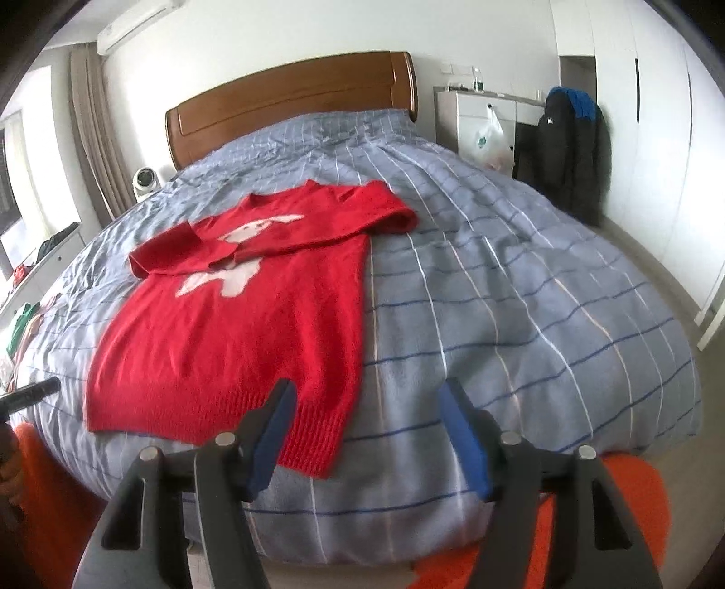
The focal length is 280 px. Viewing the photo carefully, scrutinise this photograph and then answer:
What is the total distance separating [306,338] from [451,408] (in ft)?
0.444

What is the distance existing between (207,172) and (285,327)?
1334 millimetres

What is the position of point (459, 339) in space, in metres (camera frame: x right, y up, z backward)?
(0.068, -0.021, -0.196)

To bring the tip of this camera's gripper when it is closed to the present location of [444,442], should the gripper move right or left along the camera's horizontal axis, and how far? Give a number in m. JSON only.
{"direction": "right", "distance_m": 0.045}

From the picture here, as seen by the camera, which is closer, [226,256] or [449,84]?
[226,256]

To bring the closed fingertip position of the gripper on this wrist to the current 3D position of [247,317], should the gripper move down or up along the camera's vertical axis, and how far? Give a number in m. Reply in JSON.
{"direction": "up", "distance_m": 0.030}

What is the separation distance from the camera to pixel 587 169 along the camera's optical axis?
113.3 centimetres

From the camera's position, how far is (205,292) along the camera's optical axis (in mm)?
268

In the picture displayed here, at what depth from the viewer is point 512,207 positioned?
34.3cm

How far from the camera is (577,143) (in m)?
1.082

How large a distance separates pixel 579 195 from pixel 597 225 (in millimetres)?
342

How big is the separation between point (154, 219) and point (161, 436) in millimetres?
757

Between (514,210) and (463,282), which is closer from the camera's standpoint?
(463,282)

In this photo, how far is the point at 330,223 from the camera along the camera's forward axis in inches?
14.05

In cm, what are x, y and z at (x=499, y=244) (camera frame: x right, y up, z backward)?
(15.2, 7.4, -28.7)

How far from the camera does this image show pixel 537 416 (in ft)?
0.455

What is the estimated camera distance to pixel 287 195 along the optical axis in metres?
0.485

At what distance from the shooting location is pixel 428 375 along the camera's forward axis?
0.586ft

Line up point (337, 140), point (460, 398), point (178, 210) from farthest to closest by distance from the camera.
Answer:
point (337, 140), point (178, 210), point (460, 398)

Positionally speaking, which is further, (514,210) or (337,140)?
(337,140)

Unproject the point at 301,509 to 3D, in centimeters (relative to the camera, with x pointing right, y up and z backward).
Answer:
(-4.1, -12.4, -13.8)

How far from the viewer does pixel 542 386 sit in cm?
15.2

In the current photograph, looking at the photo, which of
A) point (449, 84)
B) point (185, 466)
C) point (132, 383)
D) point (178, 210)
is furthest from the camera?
point (449, 84)

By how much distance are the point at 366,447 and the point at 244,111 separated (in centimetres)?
194.6

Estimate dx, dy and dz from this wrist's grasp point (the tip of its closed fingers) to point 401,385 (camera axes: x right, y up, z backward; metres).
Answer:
(0.022, -0.013, -0.048)

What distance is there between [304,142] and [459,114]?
86.9 centimetres

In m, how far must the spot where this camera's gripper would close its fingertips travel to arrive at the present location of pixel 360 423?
0.050
